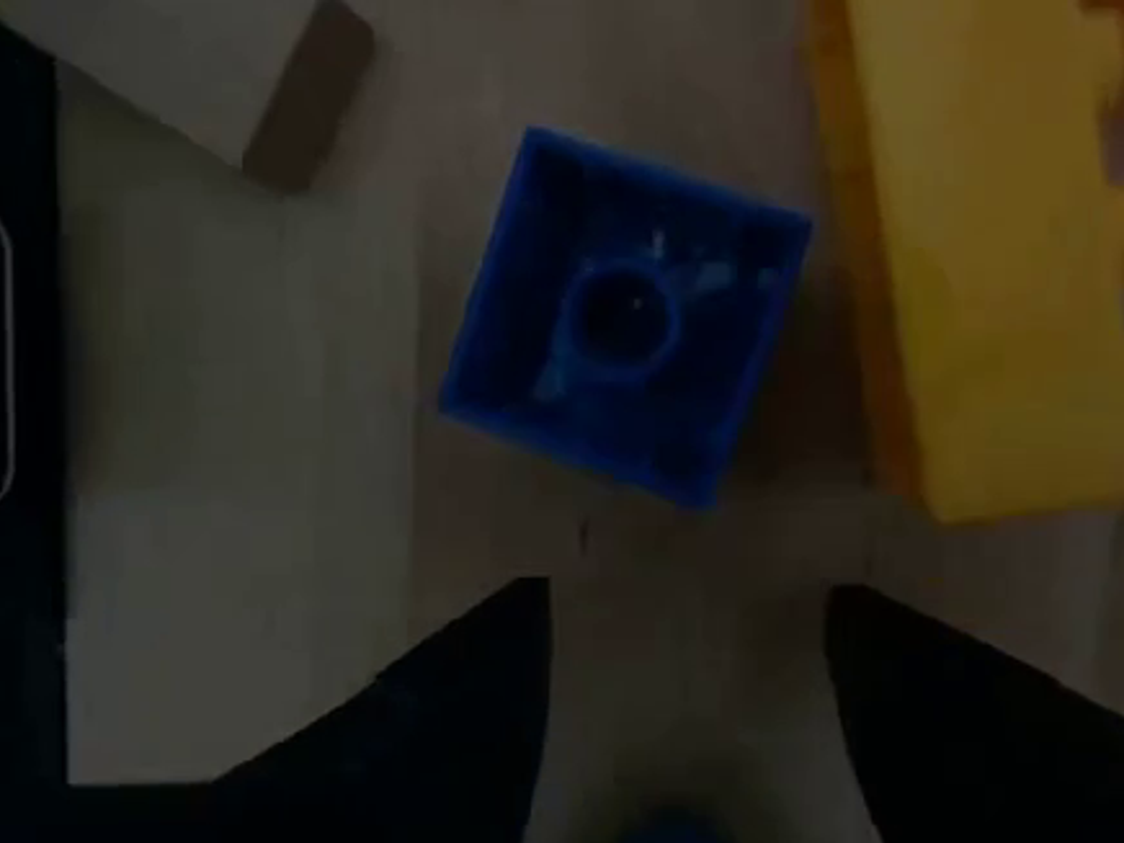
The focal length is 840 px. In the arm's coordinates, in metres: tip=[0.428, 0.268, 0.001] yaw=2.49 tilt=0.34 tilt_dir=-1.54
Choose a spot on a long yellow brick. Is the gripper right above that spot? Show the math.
Long yellow brick: at (988, 259)
Spot straight below the gripper: (702, 611)
Offset right in the image ≈ 0.027 m
Offset up in the image ≈ 0.040 m
Image right, in the arm's axes = (cos(yaw), sin(yaw)) = (cos(2.49), sin(2.49)) = (-0.795, 0.606)
Image up, in the arm's axes = (-sin(yaw), cos(yaw)) = (-0.606, -0.795)
Move = offset right × image right + offset up × image up = 0.027 × (-0.795, 0.606) + 0.040 × (-0.606, -0.795) = (-0.046, -0.015) m
Target = tip + move = (0.428, 0.268) + (-0.046, -0.015) = (0.382, 0.253) m
Distance to move = √((-0.046)² + (-0.015)²) = 0.048 m
Lined up (within 0.02 m)? 0.048 ≥ 0.02, so no
